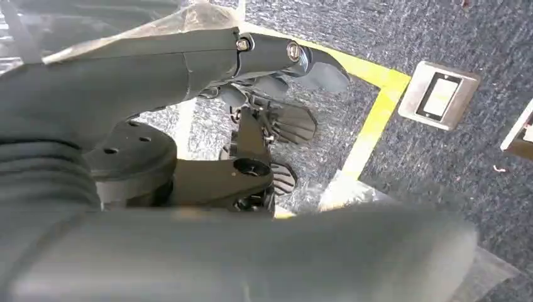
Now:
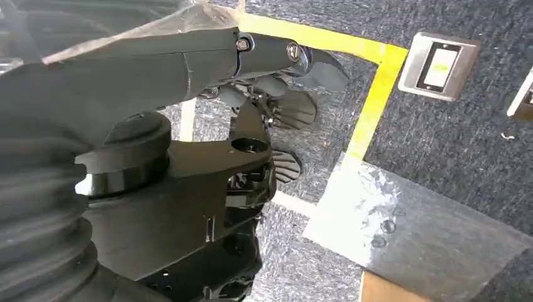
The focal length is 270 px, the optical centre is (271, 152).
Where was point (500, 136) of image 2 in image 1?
[491, 168]
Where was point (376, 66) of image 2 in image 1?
[378, 89]
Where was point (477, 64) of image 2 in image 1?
[475, 97]
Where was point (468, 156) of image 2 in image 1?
[460, 184]
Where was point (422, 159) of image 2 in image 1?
[415, 183]
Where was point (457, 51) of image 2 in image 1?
[458, 83]
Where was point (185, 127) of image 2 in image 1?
[181, 131]
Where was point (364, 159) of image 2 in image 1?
[359, 178]
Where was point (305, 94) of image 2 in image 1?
[306, 110]
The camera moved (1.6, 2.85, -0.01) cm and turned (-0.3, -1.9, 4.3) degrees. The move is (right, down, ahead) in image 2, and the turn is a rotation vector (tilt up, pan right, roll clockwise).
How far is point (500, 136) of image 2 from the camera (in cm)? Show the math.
In image 1: (491, 168)
Lens distortion: small
With the camera's turn undone = (491, 168) rotated by (0.3, 1.9, -4.3) degrees = (507, 150)
Parallax in y = 150 - 136 = 14 px
Pixels from centre = 150 - 152 = -2 px
Depth = (focal length * move down - pixels from centre * move ahead) / parallax = (270 * 2.85 - (-2) * (-0.01)) / 14 = (769.5 - 0.02) / 14 = 769.48 / 14 = 55.0 cm
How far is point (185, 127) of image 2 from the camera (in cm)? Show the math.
In image 1: (181, 131)
Lens distortion: small
With the camera's turn undone = (181, 131) rotated by (0.3, 1.9, -4.3) degrees = (189, 136)
Parallax in y = 136 - 127 = 9 px, too small to triangulate
Depth by eye ~ 83.9 cm
